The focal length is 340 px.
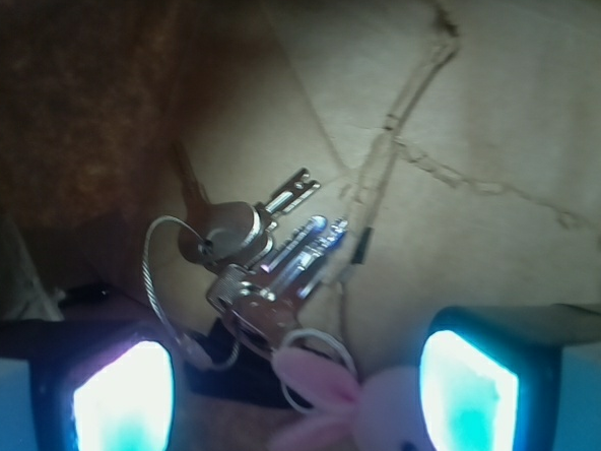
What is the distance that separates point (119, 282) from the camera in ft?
0.489

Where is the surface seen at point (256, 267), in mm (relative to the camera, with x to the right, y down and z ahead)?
(-18, 17, 138)

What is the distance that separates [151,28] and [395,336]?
0.166 meters

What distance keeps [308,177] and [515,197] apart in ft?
0.249

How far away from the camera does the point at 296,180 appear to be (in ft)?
0.441

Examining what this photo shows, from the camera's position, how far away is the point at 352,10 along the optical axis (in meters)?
0.128

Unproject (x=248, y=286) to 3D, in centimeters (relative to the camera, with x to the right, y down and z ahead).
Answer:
(-2.2, 2.5, 13.8)

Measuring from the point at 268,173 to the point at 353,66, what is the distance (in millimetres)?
53

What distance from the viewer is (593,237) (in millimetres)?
117

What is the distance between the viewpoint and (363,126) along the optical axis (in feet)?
0.425

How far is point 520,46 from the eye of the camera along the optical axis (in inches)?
4.67

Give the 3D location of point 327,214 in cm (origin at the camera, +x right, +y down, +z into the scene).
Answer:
(1.1, -0.4, 13.3)

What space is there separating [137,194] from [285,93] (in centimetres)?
7.9

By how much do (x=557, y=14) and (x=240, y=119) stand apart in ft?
0.419

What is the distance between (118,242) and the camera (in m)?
0.148

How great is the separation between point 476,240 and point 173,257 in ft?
0.402

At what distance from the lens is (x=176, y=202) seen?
14.3 centimetres

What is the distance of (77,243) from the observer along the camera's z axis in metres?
0.145
